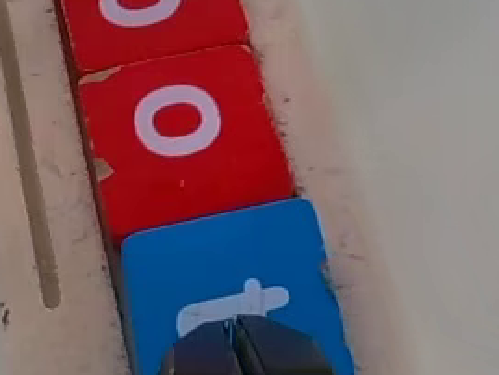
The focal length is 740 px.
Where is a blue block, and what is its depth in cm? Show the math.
Location: (253, 260)
Edge pixels: (130, 330), (330, 292)
Apparent size = sqrt((330 - 130)**2 + (330 - 292)**2) = 204 px
Physical size ~ 3.1 cm
Distance from the camera = focal length * physical size / apparent size = 740 * 3.1 / 204 = 11.2 cm
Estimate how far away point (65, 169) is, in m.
0.12
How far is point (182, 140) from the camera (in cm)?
12.0
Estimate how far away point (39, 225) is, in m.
0.12
